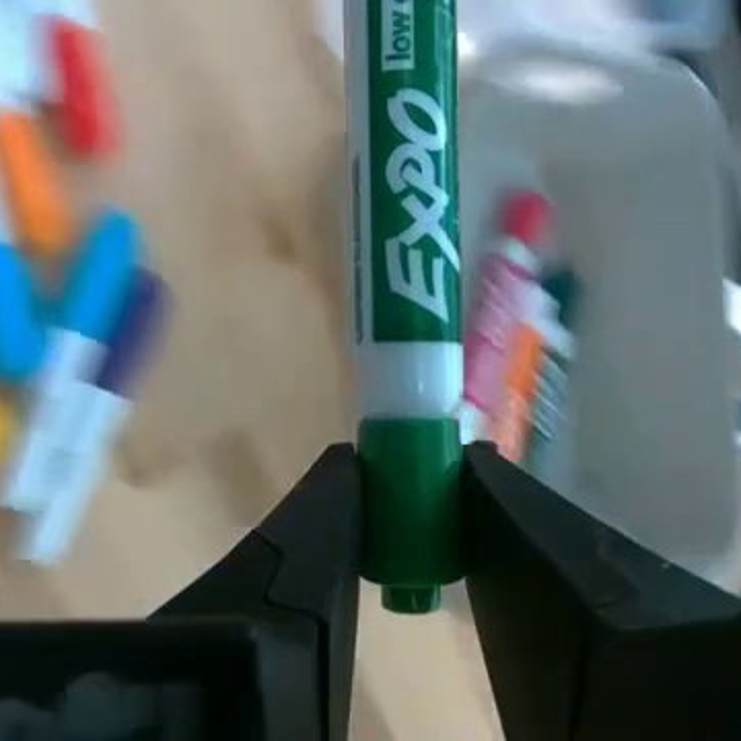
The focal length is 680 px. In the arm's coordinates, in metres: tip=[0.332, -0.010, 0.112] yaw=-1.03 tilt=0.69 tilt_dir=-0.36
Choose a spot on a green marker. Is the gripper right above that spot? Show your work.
Green marker: at (404, 268)
Going straight down, the gripper lands at: (166, 440)
Gap right in the image ~ -0.011 m (measured in the arm's xy plane; from this camera angle, the point appears right of the landing spot)
Gap up in the image ~ 0.032 m
Image right, in the arm's axes = (cos(yaw), sin(yaw)) = (cos(-1.03), sin(-1.03)) = (0.515, -0.857)
Image up, in the arm's axes = (-sin(yaw), cos(yaw)) = (0.857, 0.515)
Move = gap right * image right + gap up * image up = -0.011 * (0.515, -0.857) + 0.032 * (0.857, 0.515) = (0.022, 0.026) m
New position = tip + move = (0.332, -0.010) + (0.022, 0.026) = (0.354, 0.016) m
Length of the move = sqrt(0.022**2 + 0.026**2) = 0.034 m
Lined up (within 0.02 m)? 0.034 >= 0.02, so no
